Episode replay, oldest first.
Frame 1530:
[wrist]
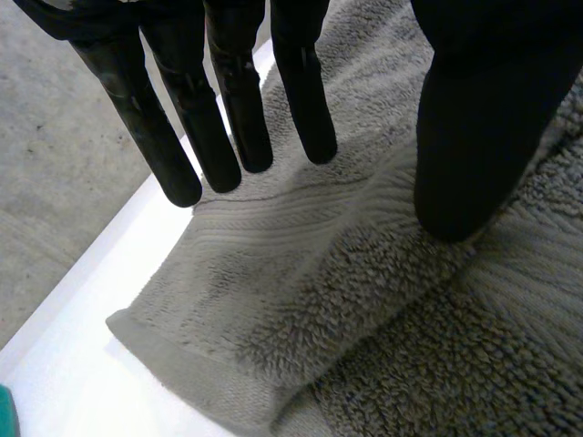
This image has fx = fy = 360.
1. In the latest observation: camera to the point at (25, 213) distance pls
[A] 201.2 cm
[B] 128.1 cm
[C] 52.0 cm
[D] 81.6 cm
C
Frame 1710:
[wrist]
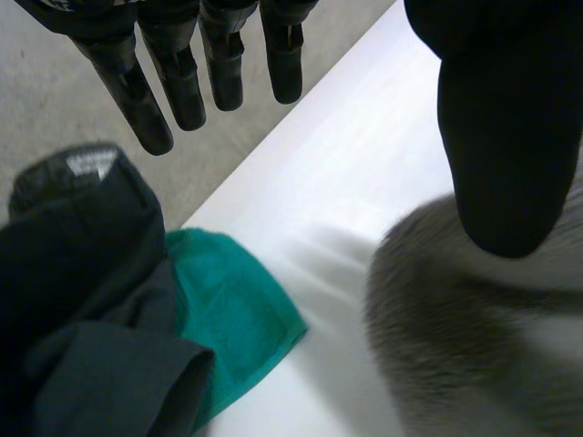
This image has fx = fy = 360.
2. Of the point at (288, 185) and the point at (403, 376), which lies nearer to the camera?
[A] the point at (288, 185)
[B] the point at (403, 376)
B
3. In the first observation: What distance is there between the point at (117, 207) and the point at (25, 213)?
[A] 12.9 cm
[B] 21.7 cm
A
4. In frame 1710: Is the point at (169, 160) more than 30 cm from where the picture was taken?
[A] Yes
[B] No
A
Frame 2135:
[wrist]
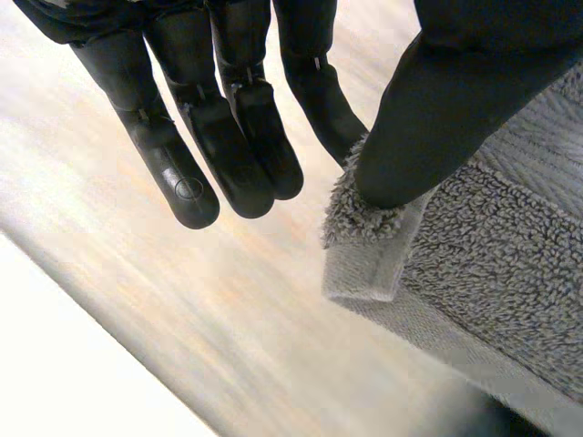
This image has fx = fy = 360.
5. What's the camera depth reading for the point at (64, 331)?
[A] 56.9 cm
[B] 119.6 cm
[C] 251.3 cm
A
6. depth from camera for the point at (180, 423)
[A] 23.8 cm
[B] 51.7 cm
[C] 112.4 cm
B
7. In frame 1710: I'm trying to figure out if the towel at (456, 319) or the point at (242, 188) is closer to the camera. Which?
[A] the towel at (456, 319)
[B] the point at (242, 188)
A
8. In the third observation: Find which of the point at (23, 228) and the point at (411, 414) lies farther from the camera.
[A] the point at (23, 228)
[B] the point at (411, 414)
A
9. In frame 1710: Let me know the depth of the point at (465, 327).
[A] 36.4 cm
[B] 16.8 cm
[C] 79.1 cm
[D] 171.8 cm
B
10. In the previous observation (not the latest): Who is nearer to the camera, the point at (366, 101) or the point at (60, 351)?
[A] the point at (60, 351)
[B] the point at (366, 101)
A
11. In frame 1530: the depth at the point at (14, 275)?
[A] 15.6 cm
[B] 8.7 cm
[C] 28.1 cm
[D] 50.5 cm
D
